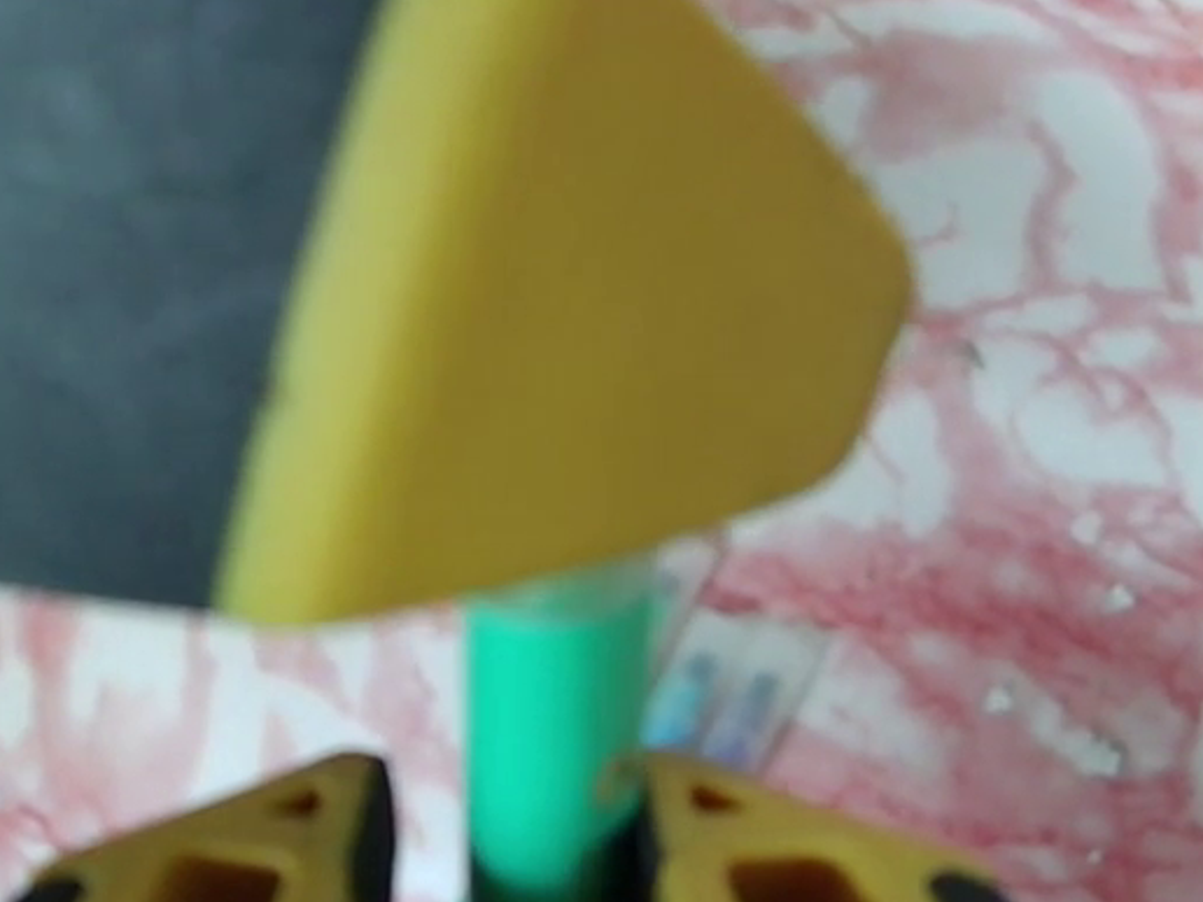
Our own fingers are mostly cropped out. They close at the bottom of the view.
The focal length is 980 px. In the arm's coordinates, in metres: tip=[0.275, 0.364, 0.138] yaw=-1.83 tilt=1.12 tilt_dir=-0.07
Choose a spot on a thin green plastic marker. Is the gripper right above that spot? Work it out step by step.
Thin green plastic marker: at (560, 644)
Where the gripper would land: (533, 807)
Gap right in the image ~ 0.014 m
Gap up in the image ~ 0.008 m
Image right, in the arm's axes = (cos(yaw), sin(yaw)) = (cos(-1.83), sin(-1.83)) = (-0.256, -0.967)
Image up, in the arm's axes = (-sin(yaw), cos(yaw)) = (0.967, -0.256)
Move = gap right * image right + gap up * image up = 0.014 * (-0.256, -0.967) + 0.008 * (0.967, -0.256) = (0.004, -0.016) m
Target = tip + move = (0.275, 0.364) + (0.004, -0.016) = (0.279, 0.348) m
Length of the move = sqrt(0.004**2 + (-0.016)**2) = 0.016 m
Lined up (within 0.02 m)? 0.016 < 0.02, so yes
